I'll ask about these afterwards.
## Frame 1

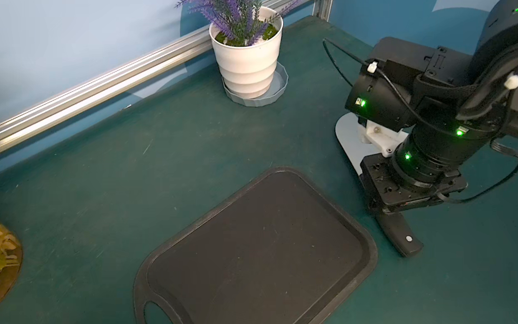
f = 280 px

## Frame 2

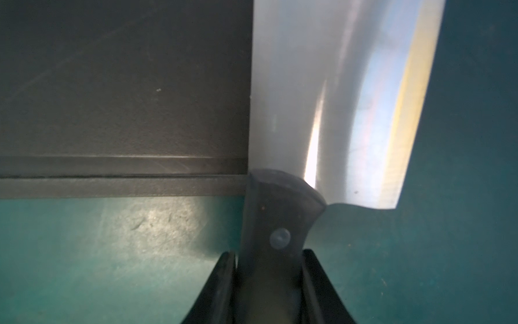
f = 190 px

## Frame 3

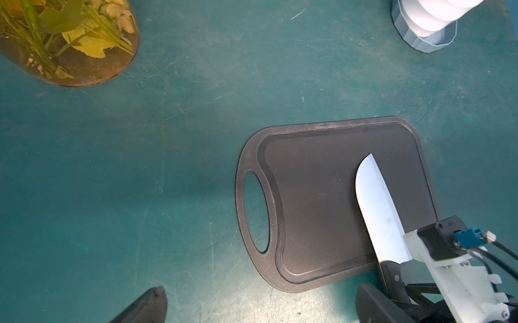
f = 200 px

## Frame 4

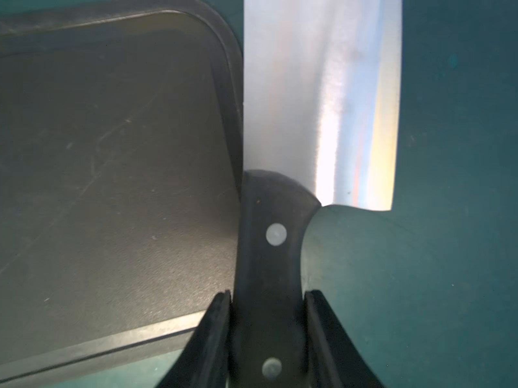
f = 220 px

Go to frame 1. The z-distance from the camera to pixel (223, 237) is 38.6 cm.
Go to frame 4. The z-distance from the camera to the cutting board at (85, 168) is 13.6 cm.
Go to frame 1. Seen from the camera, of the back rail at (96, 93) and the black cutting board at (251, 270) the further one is the back rail.
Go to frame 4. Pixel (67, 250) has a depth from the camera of 13.8 cm.
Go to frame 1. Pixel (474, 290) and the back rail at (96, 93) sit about 60.5 cm from each other.
